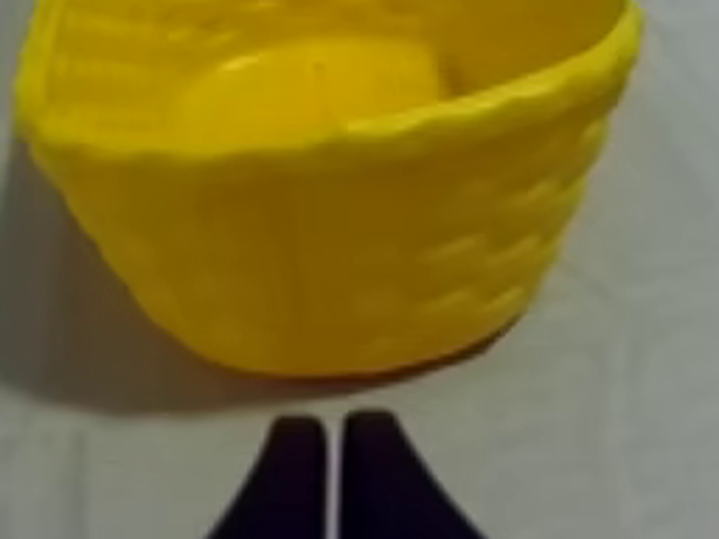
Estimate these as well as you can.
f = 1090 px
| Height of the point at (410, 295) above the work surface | 5 centimeters |
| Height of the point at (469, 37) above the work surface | 2 centimeters |
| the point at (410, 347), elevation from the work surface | 2 centimeters |
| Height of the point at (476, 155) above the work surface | 10 centimeters |
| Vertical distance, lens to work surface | 29 centimeters |
